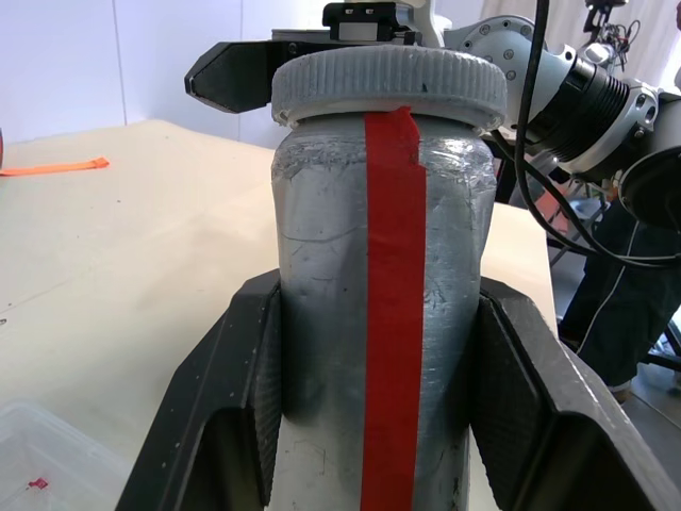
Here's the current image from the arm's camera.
Question: How far does the surface at (471,93) lie from the point of view of this shot?
Answer: 0.071 m

Question: Please tell me the depth of the surface at (391,446) as seen from the camera.
Answer: 0.071 m

Question: Now find how far the surface at (588,129) is from the surface at (391,446).
Answer: 0.248 m

Question: What is the distance between the camera and the surface at (381,230)?
Answer: 0.068 m

Question: I'd like the distance from the camera to the surface at (487,208).
Answer: 0.078 m

Question: Can you measure the surface at (278,227) to the surface at (487,208)?
Answer: 0.040 m

Question: How much greater is the camera distance to the surface at (588,129) than to the surface at (278,227)?
Answer: 0.161 m

Question: how far away is the surface at (363,348) from the camera in this shot
Answer: 0.070 m

